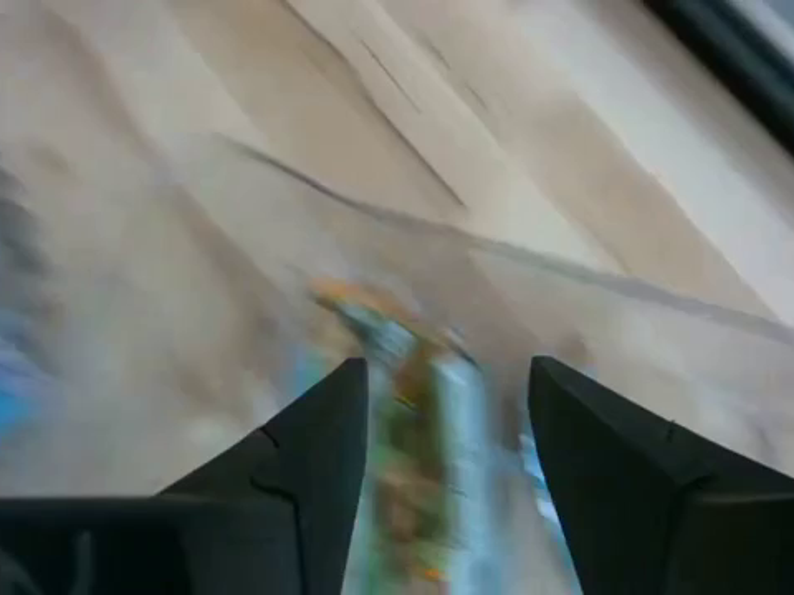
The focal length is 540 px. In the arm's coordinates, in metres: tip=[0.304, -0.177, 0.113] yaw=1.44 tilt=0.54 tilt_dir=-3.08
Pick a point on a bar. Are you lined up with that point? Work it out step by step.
Bar: at (437, 432)
Going straight down, the gripper lands at: (466, 386)
Error right in the picture ≈ -0.012 m
Error up in the picture ≈ -0.017 m
Picture right, in the arm's axes = (cos(yaw), sin(yaw)) = (cos(1.44), sin(1.44)) = (0.130, 0.991)
Picture up, in the arm's axes = (-sin(yaw), cos(yaw)) = (-0.991, 0.130)
Move = error right × picture right + error up × picture up = -0.012 × (0.130, 0.991) + (-0.017) × (-0.991, 0.130) = (0.015, -0.014) m
New position = tip + move = (0.304, -0.177) + (0.015, -0.014) = (0.319, -0.191) m
Distance to move = √(0.015² + (-0.014)²) = 0.021 m
Lined up (within 0.02 m)? 0.021 ≥ 0.02, so no
